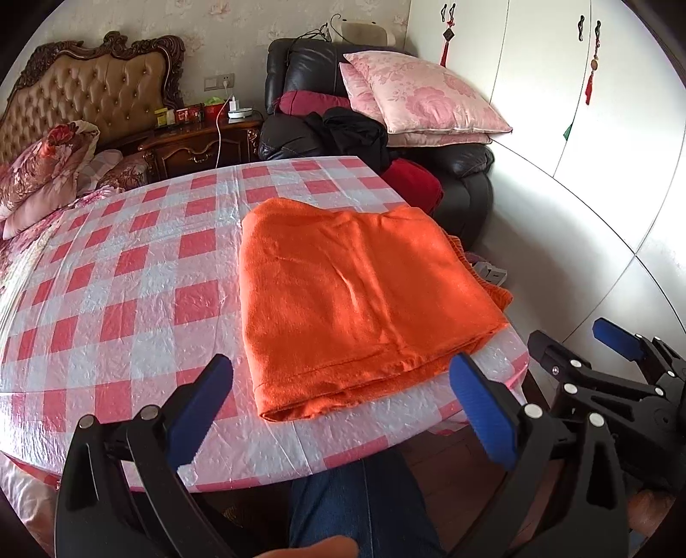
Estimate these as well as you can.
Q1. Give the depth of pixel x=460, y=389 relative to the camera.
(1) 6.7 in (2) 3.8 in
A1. (2)

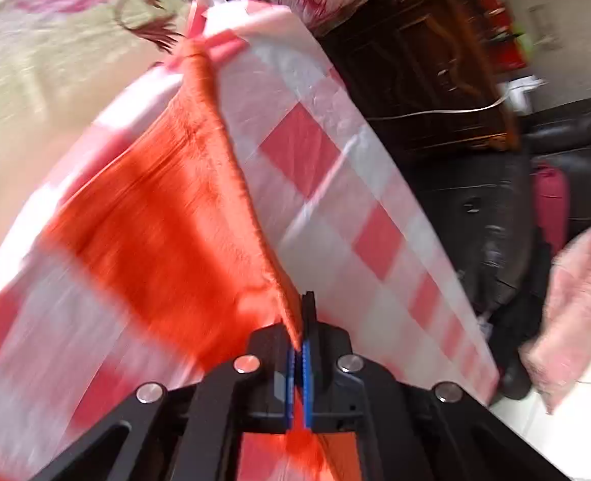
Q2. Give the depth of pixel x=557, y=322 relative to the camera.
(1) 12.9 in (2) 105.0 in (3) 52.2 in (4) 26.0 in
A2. (4)

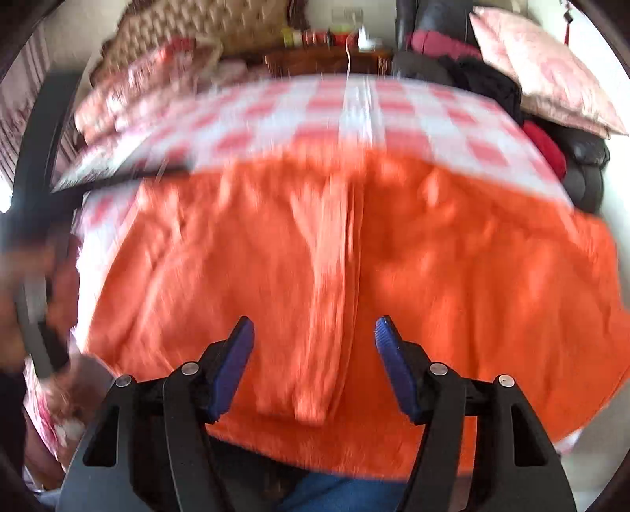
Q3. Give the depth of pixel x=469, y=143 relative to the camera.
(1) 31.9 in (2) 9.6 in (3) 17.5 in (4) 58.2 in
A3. (2)

